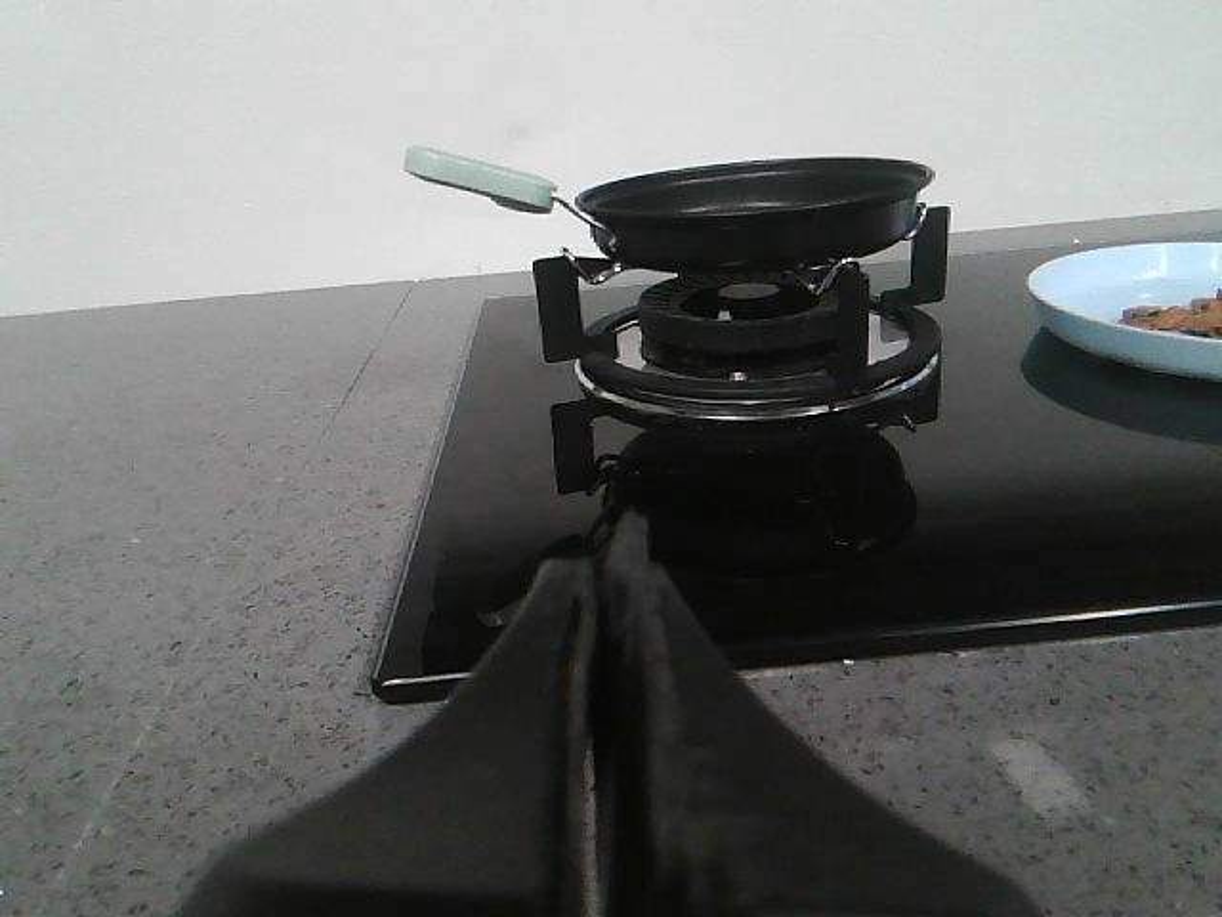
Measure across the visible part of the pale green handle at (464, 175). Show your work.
Actual size ≈ 6.4 cm
Edges: (405, 159), (552, 199)
Size in pixels = √((552 − 405)² + (199 − 159)²) = 152 px
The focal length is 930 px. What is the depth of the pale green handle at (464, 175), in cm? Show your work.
Depth = focal length × actual size ÷ size in pixels = 930 × 6.4 ÷ 152 = 39.2 cm
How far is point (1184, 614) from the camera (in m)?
0.254
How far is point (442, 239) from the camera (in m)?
0.719
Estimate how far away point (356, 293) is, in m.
0.703
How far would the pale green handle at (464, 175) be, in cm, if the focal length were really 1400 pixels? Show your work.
Depth = focal length × actual size ÷ size in pixels = 1400 × 6.4 ÷ 152 = 58.9 cm
